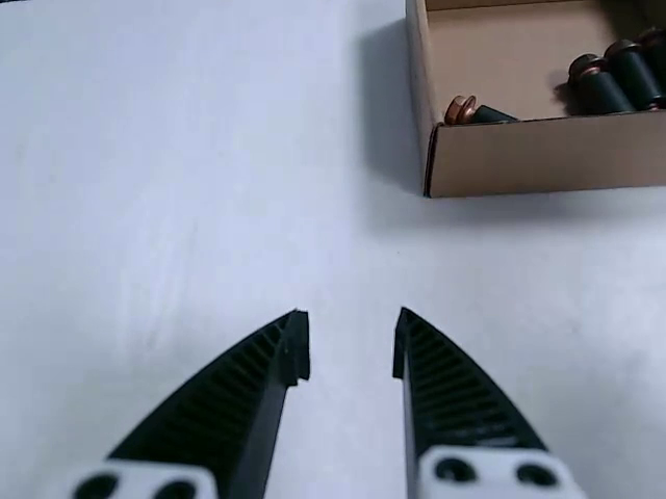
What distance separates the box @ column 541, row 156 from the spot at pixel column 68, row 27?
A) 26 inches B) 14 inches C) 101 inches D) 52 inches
B
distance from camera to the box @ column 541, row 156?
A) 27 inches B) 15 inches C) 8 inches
C
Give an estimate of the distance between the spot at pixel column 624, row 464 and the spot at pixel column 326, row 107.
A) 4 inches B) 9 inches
B
